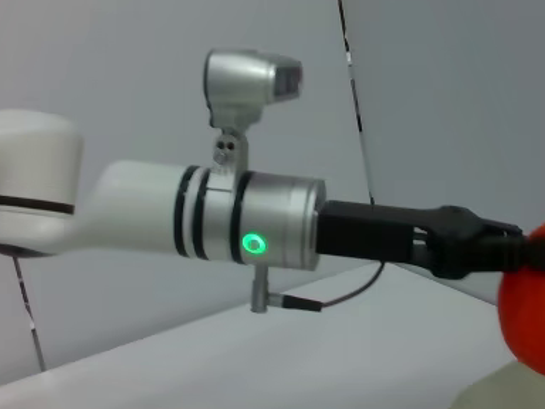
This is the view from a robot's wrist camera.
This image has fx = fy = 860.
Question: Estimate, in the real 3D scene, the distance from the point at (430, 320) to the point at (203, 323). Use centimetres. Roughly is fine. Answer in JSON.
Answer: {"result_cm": 25}

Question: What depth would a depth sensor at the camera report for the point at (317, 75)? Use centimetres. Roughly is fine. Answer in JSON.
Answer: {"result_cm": 99}

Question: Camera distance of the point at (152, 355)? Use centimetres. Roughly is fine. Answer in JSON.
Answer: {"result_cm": 90}

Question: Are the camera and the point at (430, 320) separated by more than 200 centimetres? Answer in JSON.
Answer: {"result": false}

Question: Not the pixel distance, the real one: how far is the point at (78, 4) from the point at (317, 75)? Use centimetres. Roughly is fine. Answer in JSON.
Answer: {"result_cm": 27}

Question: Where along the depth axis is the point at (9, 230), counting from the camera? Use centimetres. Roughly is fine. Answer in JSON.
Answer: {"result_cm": 55}

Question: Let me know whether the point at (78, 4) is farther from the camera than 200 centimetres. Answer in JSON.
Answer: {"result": false}

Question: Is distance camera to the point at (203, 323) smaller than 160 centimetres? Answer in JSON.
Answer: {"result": true}

